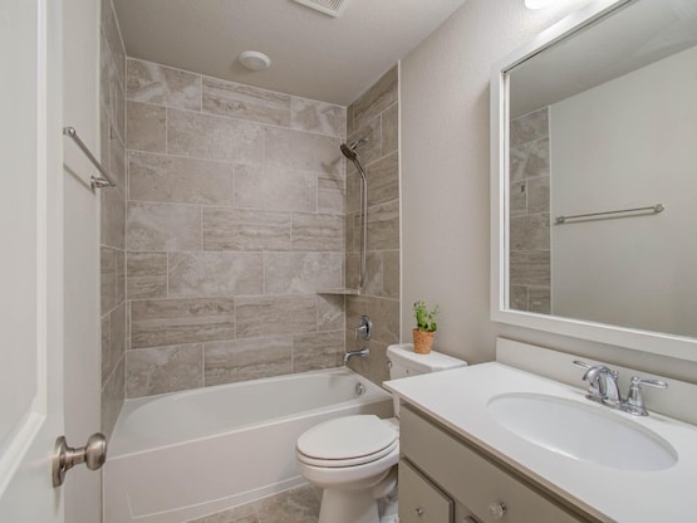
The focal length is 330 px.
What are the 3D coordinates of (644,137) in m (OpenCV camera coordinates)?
(0.86, -0.36, 0.94)

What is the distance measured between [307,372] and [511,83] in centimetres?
219

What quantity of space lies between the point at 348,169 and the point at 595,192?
6.01 ft

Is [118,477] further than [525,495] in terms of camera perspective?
Yes

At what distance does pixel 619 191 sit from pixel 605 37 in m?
0.50

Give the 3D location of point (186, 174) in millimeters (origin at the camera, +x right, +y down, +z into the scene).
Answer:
(-1042, -564, 2179)

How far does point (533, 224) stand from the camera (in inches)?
50.0

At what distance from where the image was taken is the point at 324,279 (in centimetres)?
260

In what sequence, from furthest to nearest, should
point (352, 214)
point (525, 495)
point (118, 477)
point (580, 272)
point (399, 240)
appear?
1. point (352, 214)
2. point (399, 240)
3. point (118, 477)
4. point (580, 272)
5. point (525, 495)

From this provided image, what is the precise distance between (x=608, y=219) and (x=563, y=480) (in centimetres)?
82

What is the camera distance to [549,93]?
3.96 feet

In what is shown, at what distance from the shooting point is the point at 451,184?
163 cm

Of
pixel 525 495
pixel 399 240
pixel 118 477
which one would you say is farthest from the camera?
pixel 399 240

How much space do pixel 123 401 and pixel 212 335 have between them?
592 mm

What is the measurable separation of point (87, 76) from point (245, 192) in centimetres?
119

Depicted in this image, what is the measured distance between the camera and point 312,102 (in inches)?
100

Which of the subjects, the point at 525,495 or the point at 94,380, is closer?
the point at 525,495

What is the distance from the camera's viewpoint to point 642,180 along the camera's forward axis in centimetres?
95

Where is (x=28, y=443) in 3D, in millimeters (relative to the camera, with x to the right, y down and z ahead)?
(-376, 213, 403)

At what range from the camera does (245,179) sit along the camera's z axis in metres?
2.34

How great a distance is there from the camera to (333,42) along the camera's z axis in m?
1.86

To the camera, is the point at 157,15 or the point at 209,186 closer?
the point at 157,15

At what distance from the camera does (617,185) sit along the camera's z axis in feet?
3.35
